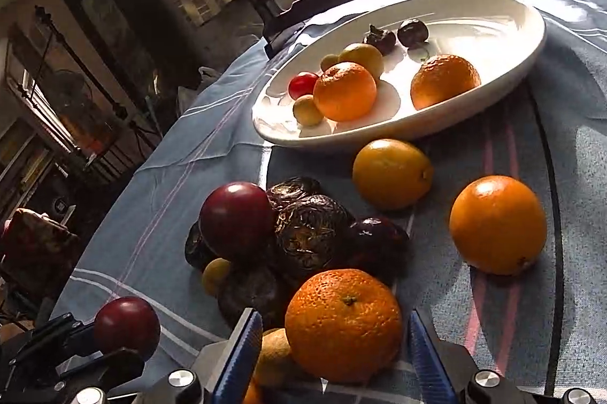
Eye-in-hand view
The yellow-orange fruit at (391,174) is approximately 1.5 inches in width.
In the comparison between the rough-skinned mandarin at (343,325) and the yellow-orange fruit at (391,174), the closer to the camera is the rough-skinned mandarin.
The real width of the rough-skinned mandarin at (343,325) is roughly 1.6 inches.
